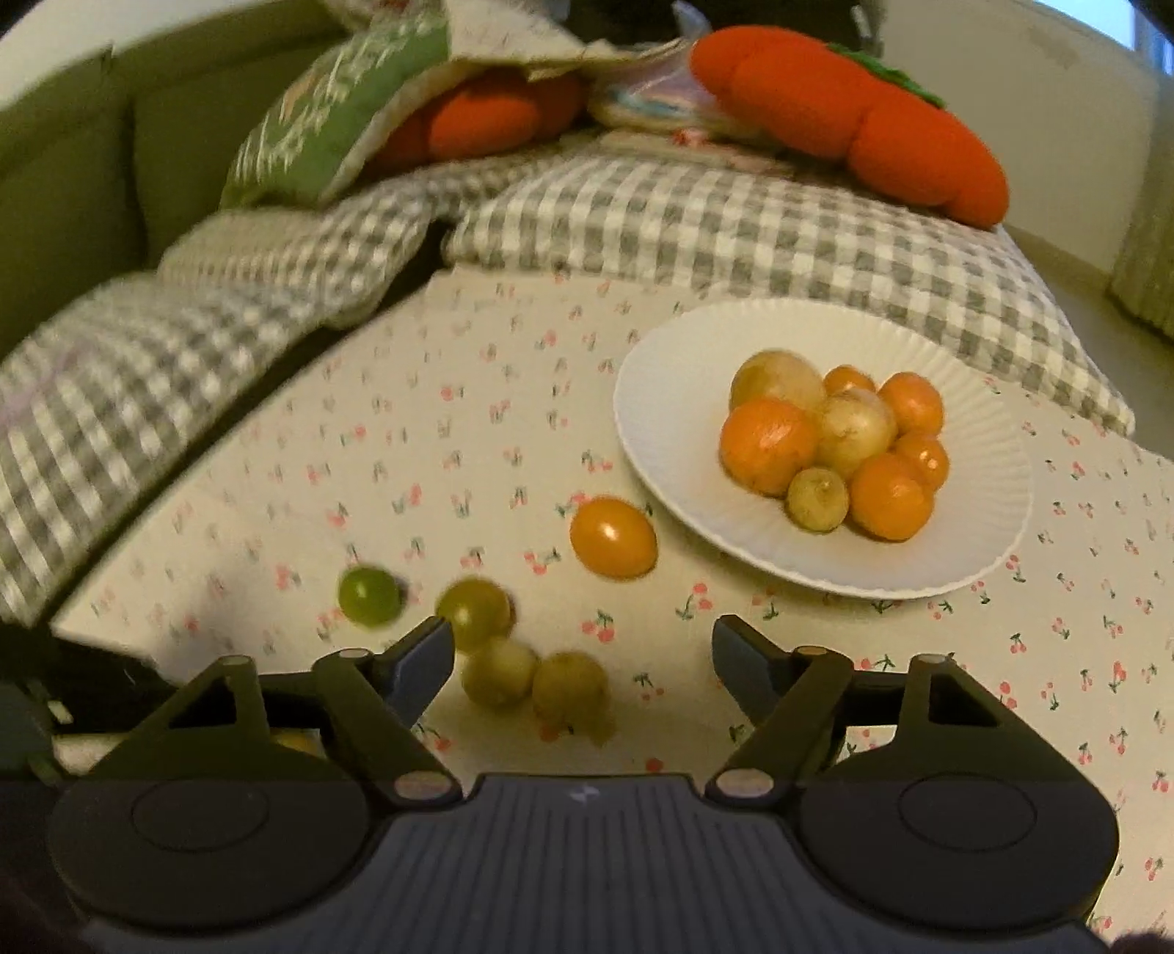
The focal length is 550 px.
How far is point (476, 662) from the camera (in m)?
0.188
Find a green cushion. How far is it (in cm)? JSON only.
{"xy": [330, 125], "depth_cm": 39.9}
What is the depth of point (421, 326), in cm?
38.9
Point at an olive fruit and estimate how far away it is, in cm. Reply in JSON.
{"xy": [477, 613], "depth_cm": 19.8}
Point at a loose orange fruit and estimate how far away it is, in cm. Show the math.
Pixel: (614, 537)
Opposite edges: (570, 525), (657, 550)
Span in pixels = sqrt((657 - 570)^2 + (550 - 525)^2) = 91 px
Physical span: about 3.7 cm
Depth = focal length * physical span / span in pixels = 550 * 3.7 / 91 = 22.4 cm
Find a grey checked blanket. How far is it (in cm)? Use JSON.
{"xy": [660, 213], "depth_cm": 37.6}
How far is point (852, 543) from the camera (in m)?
0.199
